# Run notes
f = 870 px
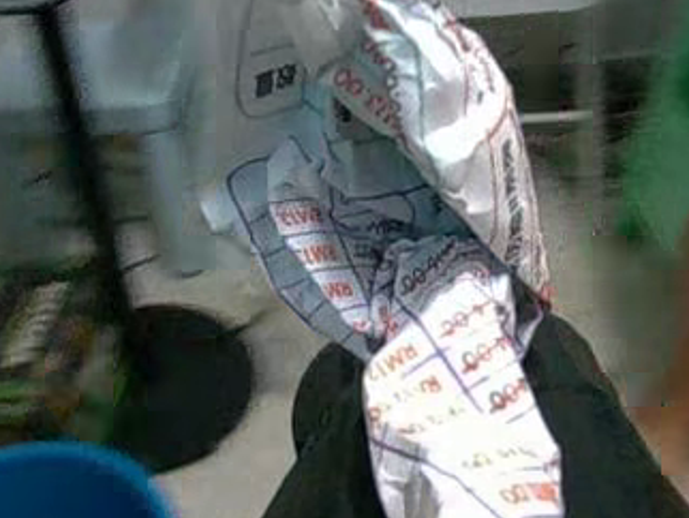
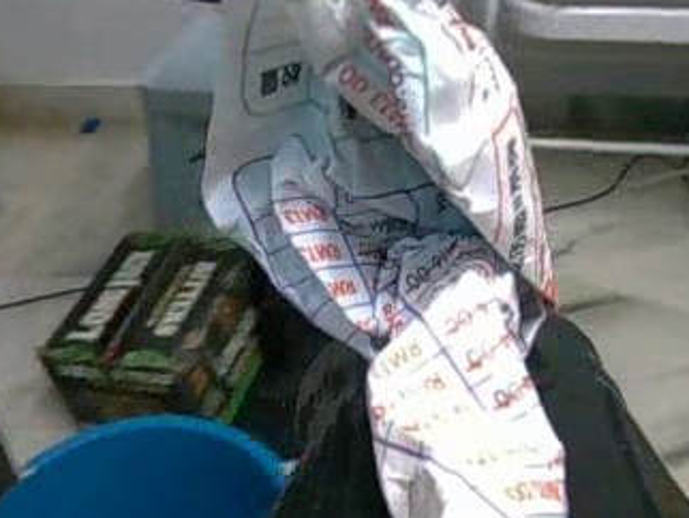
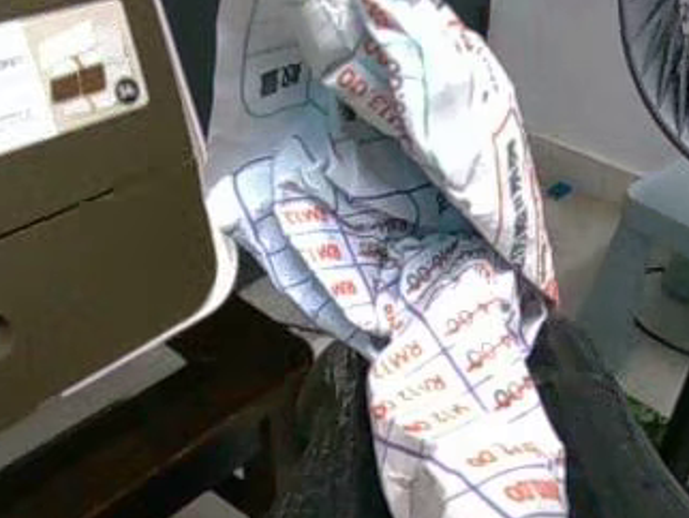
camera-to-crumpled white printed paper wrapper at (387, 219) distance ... 3.4 in
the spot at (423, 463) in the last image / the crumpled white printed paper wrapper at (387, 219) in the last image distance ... 1.2 in
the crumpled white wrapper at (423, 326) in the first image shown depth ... 2.8 in
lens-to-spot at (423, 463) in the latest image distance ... 2.5 in
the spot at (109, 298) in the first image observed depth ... 40.3 in
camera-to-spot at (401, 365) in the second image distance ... 2.6 in
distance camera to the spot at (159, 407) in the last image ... 21.9 in
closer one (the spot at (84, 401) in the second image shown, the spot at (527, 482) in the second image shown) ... The spot at (527, 482) in the second image shown
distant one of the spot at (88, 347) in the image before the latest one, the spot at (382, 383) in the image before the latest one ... The spot at (88, 347) in the image before the latest one
